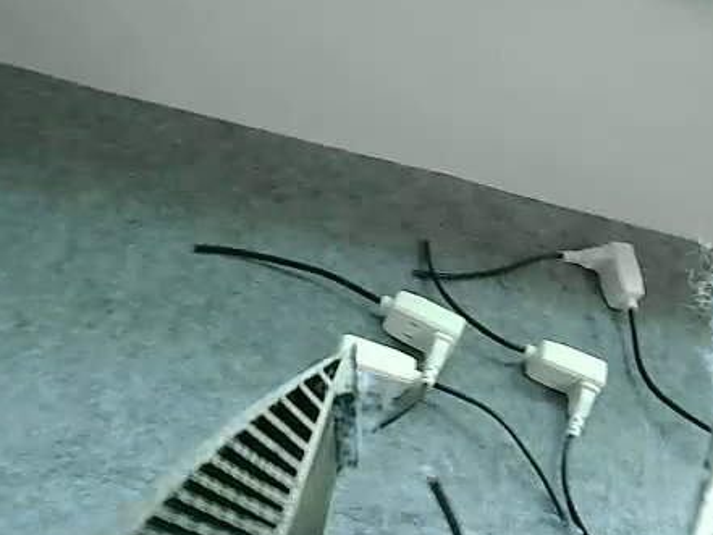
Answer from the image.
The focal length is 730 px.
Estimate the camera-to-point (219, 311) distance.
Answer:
0.47 meters
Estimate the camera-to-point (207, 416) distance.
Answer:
0.42 meters
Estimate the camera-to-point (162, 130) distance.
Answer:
0.55 meters
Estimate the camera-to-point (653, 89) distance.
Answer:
0.52 meters
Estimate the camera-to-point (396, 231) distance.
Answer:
0.55 meters
